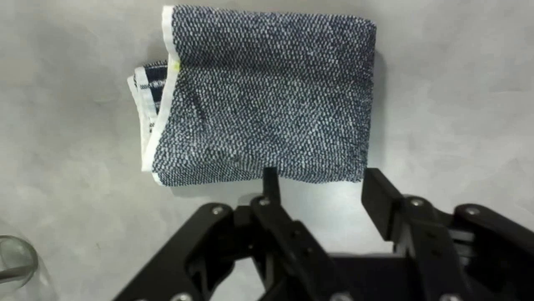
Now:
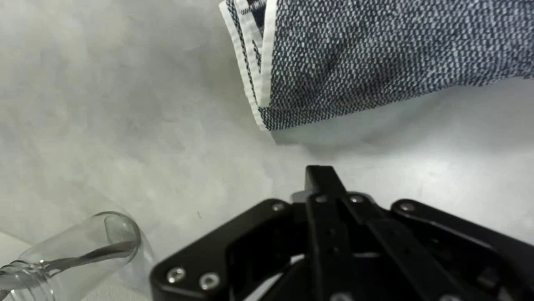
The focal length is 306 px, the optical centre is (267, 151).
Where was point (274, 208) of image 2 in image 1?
on the gripper
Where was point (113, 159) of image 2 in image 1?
[14, 185]
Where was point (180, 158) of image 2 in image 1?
[83, 194]
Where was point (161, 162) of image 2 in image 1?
[64, 195]
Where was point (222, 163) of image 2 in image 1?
[123, 204]
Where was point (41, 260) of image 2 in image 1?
out of view
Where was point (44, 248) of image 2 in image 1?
out of view
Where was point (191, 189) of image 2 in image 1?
[92, 223]
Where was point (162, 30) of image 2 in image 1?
[74, 79]
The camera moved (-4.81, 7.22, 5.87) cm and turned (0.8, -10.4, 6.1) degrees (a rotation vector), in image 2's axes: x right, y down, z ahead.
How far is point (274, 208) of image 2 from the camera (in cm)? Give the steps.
Same point in image 1: it moves with the camera, so can't triangulate
Estimated depth ≈ 11.8 cm
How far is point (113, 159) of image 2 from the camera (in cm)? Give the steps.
Same point in image 1: (14, 185)
Lens distortion: small
Without the rotation = (14, 185) rotated by (-0.8, 10.4, -6.1) degrees = (100, 206)
Disparity in y = 206 - 159 = 47 px
Pixels from centre = 206 - 151 = 55 px
Depth = (focal length · move down - pixels from centre · move ahead) / disparity = (306 · 7.22 - 55 · 5.87) / 47 = (2209.32 - 322.85) / 47 = 1886.47 / 47 = 40.1 cm
